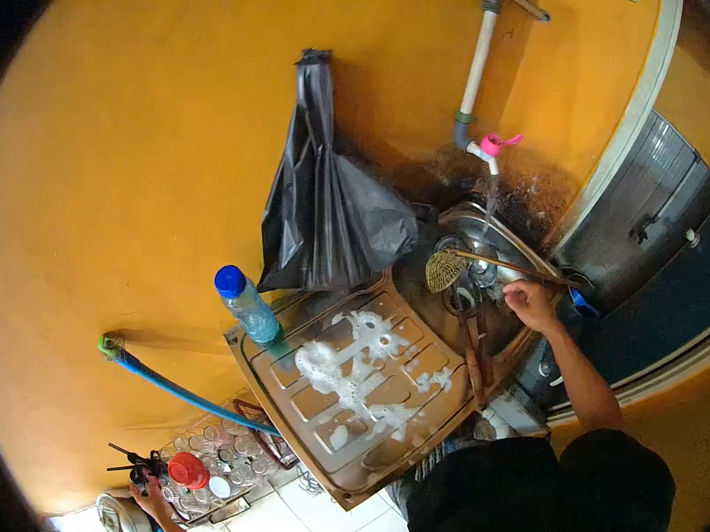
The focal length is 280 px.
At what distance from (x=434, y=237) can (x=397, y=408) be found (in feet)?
1.479

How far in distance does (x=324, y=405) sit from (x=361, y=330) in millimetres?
158

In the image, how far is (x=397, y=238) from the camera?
0.384 m

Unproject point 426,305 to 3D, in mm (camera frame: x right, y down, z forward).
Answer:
(180, 101, 678)

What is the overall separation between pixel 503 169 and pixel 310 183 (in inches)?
21.67

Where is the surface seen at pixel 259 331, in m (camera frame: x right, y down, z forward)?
(-0.155, 0.104, 0.415)

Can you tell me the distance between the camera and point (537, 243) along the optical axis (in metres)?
0.630

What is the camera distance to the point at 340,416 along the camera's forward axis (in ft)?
1.373

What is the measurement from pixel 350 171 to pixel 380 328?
305 millimetres

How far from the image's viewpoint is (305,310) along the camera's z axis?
23.14 inches

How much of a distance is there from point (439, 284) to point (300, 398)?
387 millimetres

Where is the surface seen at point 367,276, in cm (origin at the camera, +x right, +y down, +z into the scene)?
(2.3, 1.9, 52.0)

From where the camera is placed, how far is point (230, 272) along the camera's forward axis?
329mm

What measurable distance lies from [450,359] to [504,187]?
0.486 m

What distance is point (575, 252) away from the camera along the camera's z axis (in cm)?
141.6

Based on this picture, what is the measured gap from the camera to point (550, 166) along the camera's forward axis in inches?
19.50

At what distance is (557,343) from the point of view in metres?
0.341

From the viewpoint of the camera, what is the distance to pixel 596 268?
1.174 meters
